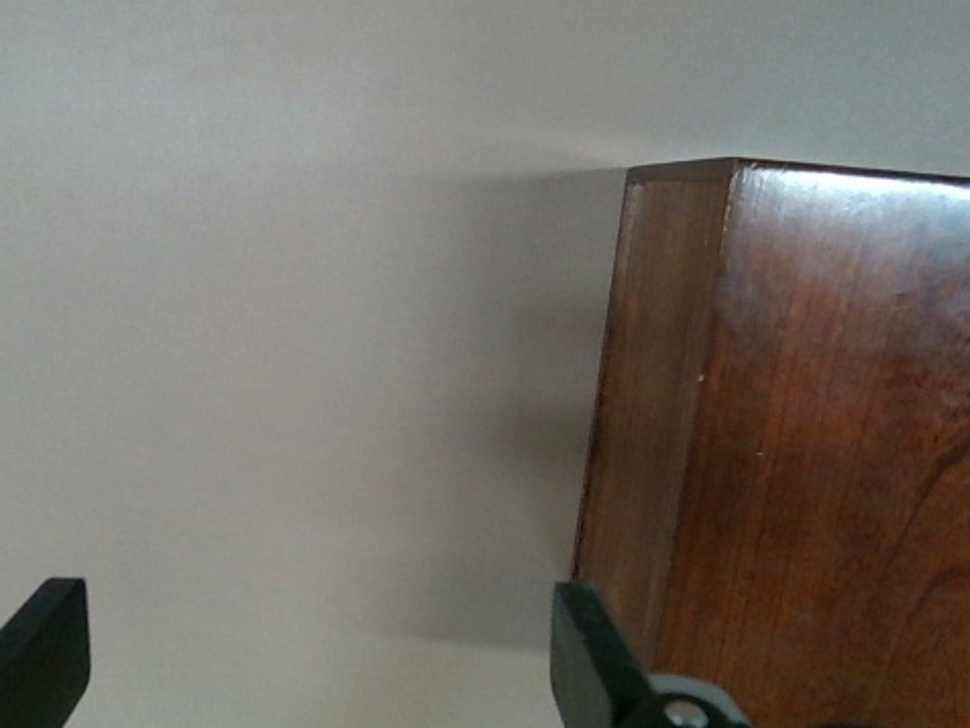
The gap between the jaw tips and the box at (810,478) is about 35.2 centimeters.
